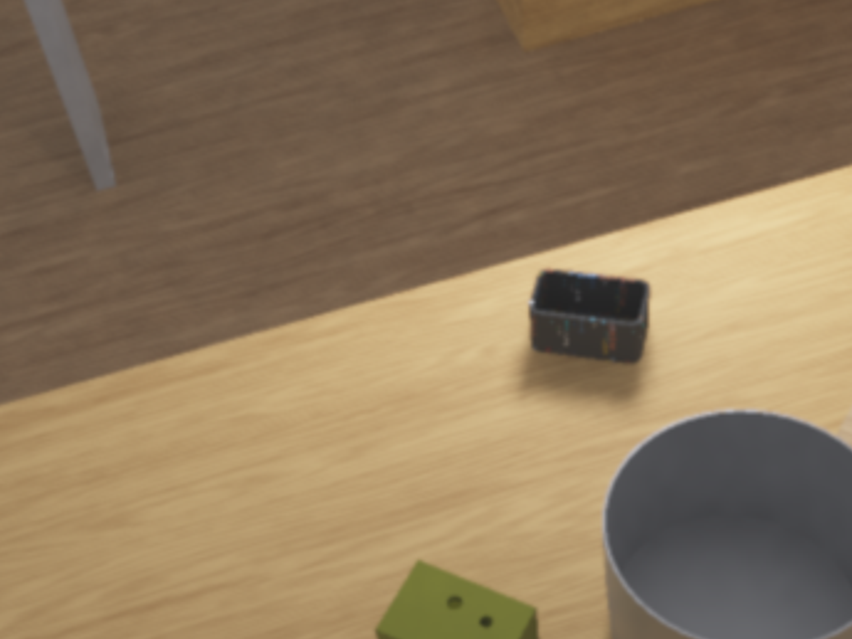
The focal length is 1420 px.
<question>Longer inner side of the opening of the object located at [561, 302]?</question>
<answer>approximately 75 mm</answer>
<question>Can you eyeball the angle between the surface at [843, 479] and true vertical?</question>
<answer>approximately 2°</answer>
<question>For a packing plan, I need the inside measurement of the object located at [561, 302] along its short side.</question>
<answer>approximately 38 mm</answer>
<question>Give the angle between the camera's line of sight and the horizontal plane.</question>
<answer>approximately 48°</answer>
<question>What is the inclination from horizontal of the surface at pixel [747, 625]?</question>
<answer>approximately 0°</answer>
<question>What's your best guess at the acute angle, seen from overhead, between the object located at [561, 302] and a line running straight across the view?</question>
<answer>approximately 15°</answer>
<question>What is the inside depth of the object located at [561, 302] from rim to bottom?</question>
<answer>approximately 39 mm</answer>
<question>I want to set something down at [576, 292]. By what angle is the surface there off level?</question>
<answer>approximately 90°</answer>
